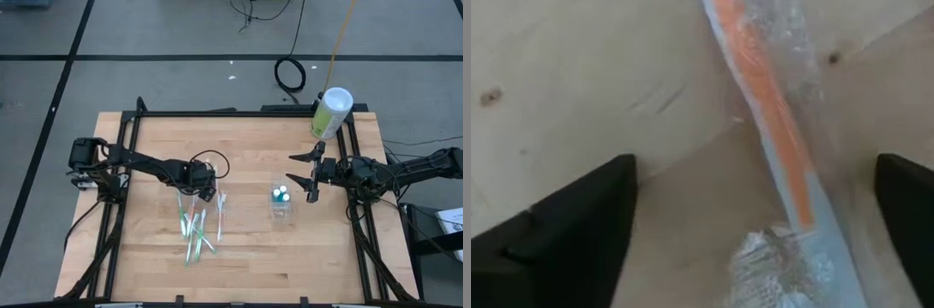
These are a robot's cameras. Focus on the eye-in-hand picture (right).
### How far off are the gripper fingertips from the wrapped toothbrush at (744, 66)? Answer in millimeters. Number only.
27

